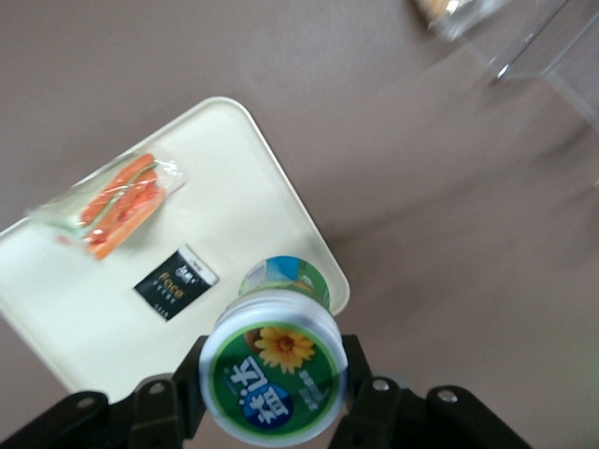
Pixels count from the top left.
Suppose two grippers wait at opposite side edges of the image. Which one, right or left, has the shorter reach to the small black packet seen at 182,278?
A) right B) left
B
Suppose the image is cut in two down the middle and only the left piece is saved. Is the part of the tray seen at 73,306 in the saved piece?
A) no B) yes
B
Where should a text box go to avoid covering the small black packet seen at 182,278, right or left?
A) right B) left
A
